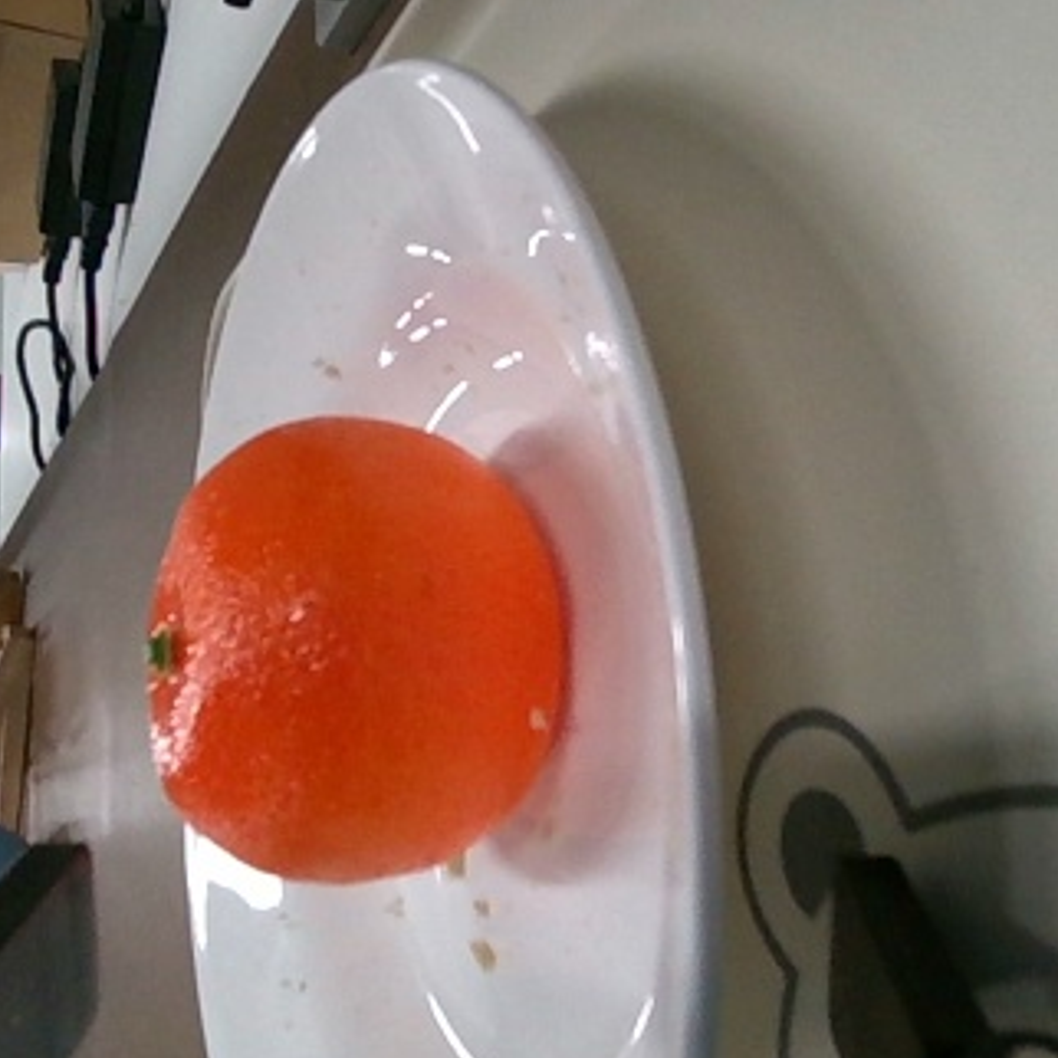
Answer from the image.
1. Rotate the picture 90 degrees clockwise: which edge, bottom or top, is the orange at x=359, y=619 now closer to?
Top
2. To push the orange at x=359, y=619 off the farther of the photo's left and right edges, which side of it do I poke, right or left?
Left
